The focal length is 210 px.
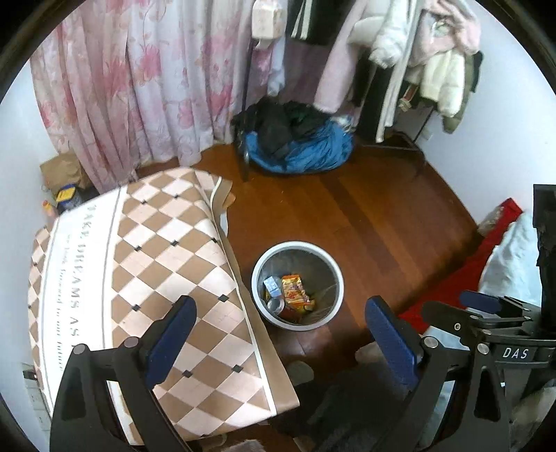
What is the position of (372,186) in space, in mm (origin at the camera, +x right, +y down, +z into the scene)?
(578, -307, 1203)

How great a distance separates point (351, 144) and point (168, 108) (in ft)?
3.268

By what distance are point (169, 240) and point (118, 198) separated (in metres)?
0.210

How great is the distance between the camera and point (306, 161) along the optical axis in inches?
40.14

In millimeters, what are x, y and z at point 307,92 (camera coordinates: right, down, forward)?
(182, -927, 1142)

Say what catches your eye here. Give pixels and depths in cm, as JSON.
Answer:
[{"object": "brown-and-cream checked cloth", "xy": [146, 271], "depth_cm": 33.8}, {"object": "pink curtains", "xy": [139, 90], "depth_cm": 64.5}, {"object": "round white trash bin", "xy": [259, 295], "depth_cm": 55.7}, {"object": "can", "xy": [276, 305], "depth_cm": 57.5}, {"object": "clothes rack", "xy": [410, 76], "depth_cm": 76.8}]

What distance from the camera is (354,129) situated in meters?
1.057

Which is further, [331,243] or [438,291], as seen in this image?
[331,243]

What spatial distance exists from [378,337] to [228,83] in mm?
1179

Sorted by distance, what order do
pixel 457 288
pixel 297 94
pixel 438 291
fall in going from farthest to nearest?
1. pixel 297 94
2. pixel 438 291
3. pixel 457 288

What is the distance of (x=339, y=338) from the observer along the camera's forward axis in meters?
0.742

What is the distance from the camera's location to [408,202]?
3.914 ft

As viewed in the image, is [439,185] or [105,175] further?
[439,185]

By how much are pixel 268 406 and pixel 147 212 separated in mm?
444

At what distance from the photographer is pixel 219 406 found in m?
0.243

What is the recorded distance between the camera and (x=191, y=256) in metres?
0.369

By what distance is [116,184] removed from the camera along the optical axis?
2.809ft

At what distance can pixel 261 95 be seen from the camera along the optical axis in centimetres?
97.2
